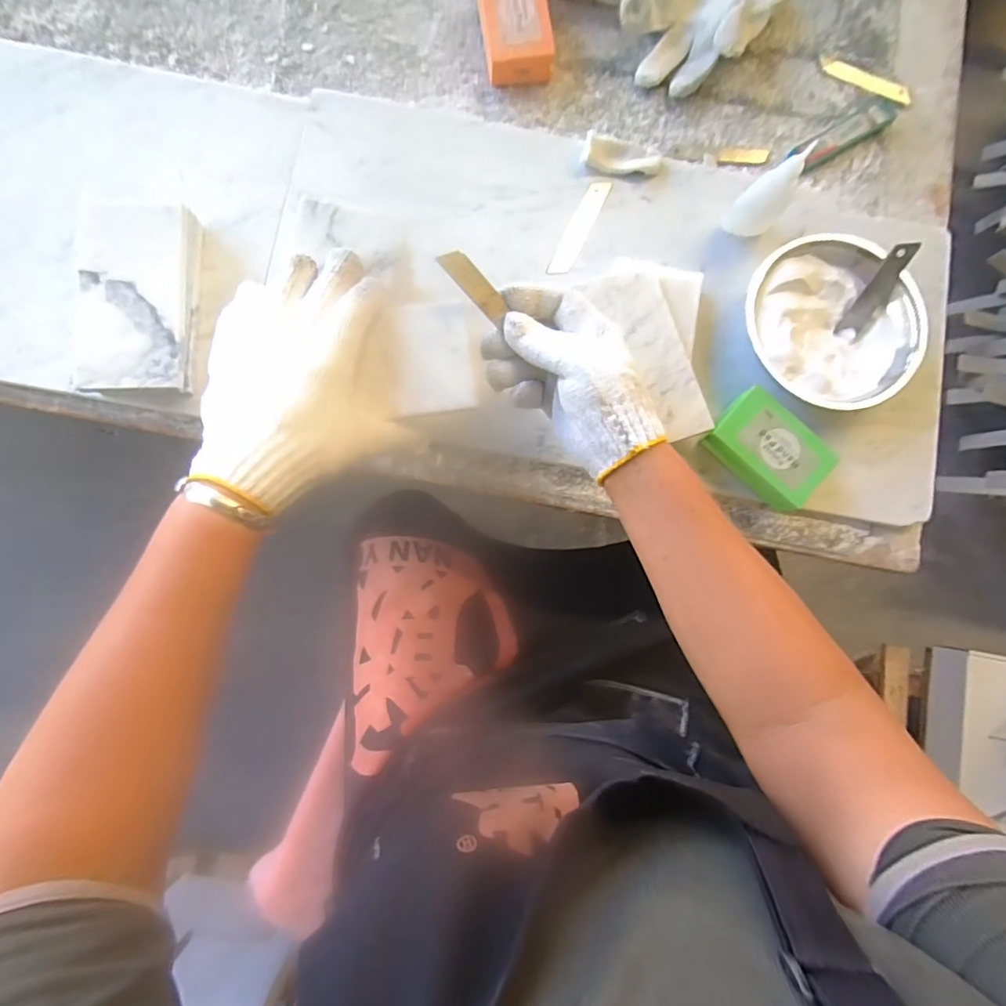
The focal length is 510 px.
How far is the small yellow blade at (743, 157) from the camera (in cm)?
48.7
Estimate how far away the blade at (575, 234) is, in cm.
46.0
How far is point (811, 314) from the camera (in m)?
0.422
